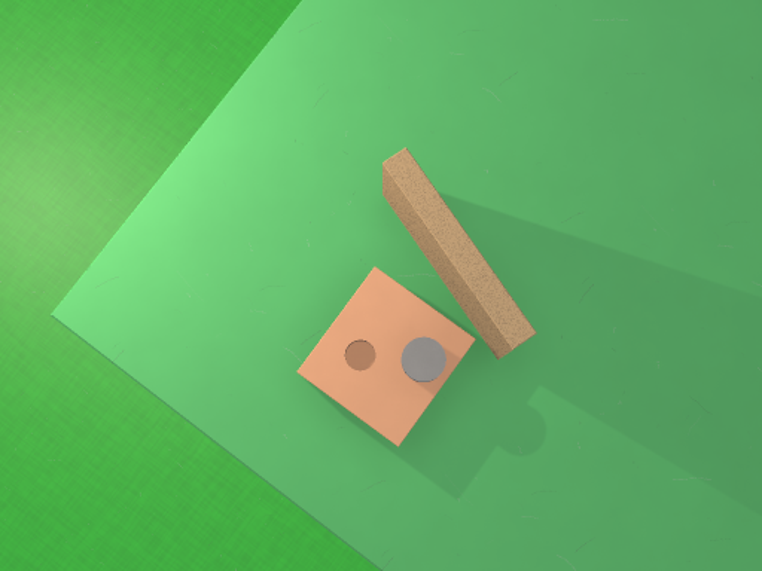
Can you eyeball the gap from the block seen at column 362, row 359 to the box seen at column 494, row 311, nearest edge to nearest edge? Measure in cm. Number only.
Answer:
0.9
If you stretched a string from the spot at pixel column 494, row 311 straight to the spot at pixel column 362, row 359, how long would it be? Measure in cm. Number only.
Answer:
15.6
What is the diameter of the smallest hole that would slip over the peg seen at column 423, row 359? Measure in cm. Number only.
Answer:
4.0
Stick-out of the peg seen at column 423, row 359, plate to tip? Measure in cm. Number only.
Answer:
1.4
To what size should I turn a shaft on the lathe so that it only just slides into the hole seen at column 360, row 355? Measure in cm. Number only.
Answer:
2.8
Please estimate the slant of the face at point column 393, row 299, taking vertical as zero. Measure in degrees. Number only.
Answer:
90
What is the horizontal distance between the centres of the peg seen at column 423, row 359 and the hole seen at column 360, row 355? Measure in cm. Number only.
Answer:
5.7
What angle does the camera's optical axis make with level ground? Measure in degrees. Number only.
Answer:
82
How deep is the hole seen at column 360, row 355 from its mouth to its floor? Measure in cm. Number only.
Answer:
1.2
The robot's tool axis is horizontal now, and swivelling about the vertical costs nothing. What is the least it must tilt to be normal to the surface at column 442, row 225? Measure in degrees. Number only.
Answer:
90
